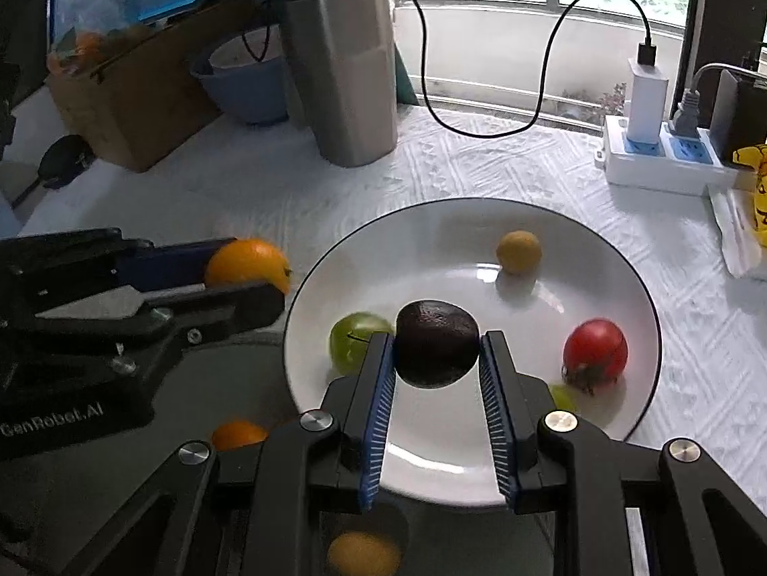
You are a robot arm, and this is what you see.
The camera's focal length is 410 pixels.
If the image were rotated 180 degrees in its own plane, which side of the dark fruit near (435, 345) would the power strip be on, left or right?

left

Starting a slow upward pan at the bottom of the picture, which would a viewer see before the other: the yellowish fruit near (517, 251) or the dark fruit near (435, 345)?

the dark fruit

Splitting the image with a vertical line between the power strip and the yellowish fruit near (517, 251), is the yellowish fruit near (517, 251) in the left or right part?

left

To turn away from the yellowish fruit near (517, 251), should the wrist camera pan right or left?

left

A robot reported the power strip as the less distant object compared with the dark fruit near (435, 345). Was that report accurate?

no

